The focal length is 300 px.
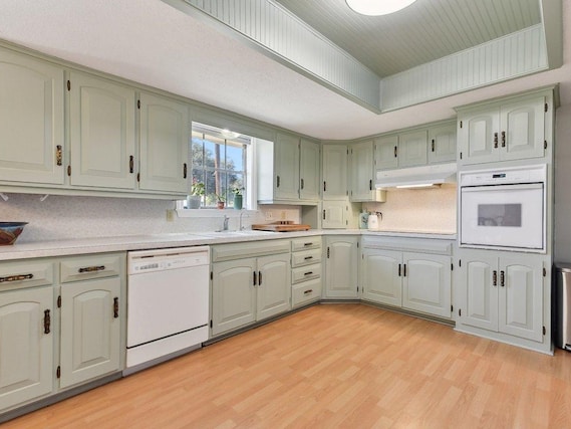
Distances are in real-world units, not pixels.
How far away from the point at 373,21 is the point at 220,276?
7.73 ft

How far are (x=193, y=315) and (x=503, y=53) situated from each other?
3242 millimetres

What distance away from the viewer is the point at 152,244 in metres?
2.18

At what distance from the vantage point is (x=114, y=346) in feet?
6.64

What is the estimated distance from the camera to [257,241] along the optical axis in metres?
2.99

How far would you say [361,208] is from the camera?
4436 millimetres

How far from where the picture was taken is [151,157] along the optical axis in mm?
2514

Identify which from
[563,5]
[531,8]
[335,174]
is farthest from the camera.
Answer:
[335,174]

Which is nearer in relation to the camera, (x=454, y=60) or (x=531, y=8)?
(x=531, y=8)

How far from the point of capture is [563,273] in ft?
8.60

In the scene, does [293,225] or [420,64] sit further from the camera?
[293,225]

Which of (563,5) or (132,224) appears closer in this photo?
(563,5)

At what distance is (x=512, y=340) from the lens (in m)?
2.73

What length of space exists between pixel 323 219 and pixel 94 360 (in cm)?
304

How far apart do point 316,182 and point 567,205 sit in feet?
8.74

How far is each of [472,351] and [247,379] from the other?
1.93 metres

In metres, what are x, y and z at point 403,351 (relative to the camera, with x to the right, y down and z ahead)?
(1.01, 1.17, 2.57)

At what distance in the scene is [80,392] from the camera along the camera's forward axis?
1.92 metres

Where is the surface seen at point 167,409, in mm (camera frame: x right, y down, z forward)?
(-710, 1167, 1782)

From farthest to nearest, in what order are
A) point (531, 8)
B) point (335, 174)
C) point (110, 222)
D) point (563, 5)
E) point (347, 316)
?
point (335, 174) → point (347, 316) → point (110, 222) → point (531, 8) → point (563, 5)

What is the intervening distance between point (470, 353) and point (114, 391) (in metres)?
2.75

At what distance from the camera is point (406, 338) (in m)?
2.84

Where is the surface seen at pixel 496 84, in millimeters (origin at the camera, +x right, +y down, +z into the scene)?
(1723, -1059, 2474)
